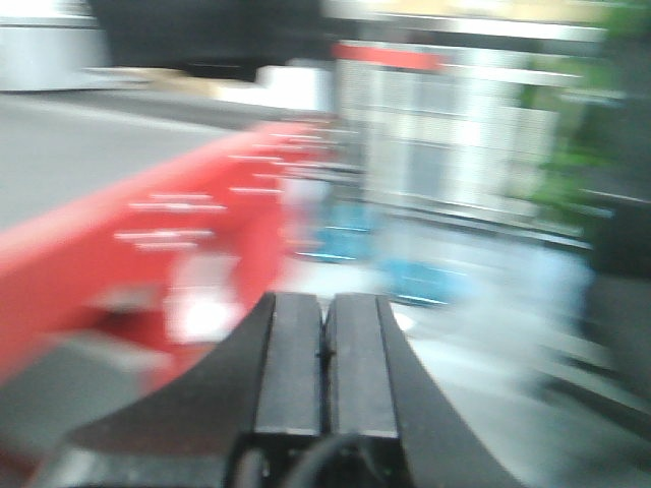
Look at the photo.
**Question:** Distance of the spot at pixel 470,454 from the lens?
1) 0.03 m
2) 0.07 m
**Answer:** 2

**Question:** Let me know whether the spot at pixel 143,443 is farther from the camera than 0.036 m.
1) Yes
2) No
**Answer:** 1

**Question:** Tell me how far into the scene the spot at pixel 155,216 sits, measured from the camera.
1) 0.54 m
2) 0.76 m
**Answer:** 1

**Question:** Estimate the distance from the camera to the spot at pixel 238,406.
1) 0.08 m
2) 0.14 m
3) 0.04 m
4) 0.25 m
**Answer:** 1

